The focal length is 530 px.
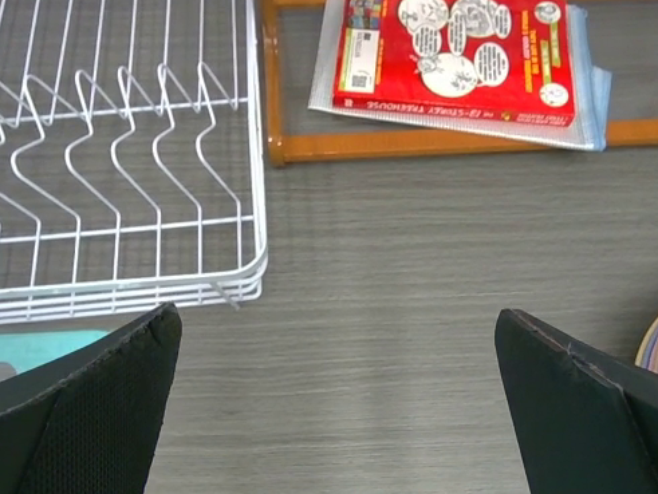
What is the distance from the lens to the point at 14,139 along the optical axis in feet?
1.48

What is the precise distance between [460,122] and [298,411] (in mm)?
259

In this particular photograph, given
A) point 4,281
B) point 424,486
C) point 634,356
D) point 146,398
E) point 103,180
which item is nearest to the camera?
point 146,398

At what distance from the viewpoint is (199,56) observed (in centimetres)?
48.4

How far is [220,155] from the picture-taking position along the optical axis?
446 millimetres

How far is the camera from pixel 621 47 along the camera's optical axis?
48.4cm

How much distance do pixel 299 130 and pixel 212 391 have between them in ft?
0.72

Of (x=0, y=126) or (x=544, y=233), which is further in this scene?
(x=0, y=126)

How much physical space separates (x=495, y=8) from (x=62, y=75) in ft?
1.27

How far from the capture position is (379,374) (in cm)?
37.4

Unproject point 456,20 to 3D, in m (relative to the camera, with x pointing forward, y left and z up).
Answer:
(0.451, -0.110, 0.196)

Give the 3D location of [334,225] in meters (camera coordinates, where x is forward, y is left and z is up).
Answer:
(0.420, -0.005, 0.017)

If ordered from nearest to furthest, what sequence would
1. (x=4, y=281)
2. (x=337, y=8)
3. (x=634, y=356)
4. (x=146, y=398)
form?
(x=146, y=398), (x=634, y=356), (x=4, y=281), (x=337, y=8)

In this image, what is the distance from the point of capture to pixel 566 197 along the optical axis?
42.6cm

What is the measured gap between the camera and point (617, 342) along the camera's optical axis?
0.38 metres

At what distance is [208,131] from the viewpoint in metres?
0.45

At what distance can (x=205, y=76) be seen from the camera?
476 mm

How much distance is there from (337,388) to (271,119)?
213 mm

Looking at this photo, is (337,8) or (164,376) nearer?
(164,376)

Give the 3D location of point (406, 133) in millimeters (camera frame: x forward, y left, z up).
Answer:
(429, -64, 93)

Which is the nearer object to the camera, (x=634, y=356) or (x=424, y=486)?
(x=424, y=486)

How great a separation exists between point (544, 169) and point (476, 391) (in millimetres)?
198

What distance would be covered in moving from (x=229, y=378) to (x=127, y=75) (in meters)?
0.27
